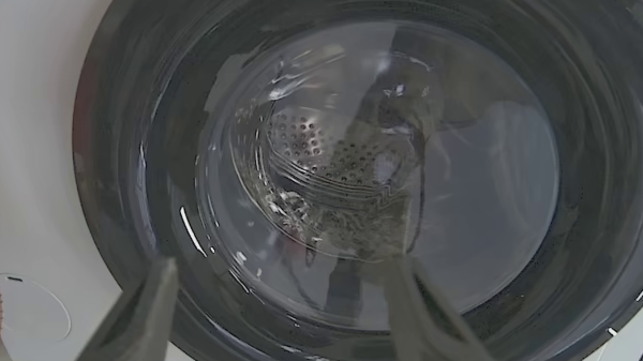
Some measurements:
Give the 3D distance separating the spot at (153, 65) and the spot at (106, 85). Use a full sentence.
Going straight from the spot at (153, 65) to the spot at (106, 85) covers 4.0cm.
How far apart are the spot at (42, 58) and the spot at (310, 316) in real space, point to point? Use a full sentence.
In the real scene, the spot at (42, 58) and the spot at (310, 316) are separated by 33.3cm, point to point.
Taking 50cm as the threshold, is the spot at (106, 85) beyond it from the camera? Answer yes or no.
no
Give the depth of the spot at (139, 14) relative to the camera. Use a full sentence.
From where the picture was taken, the spot at (139, 14) is about 35.5cm away.
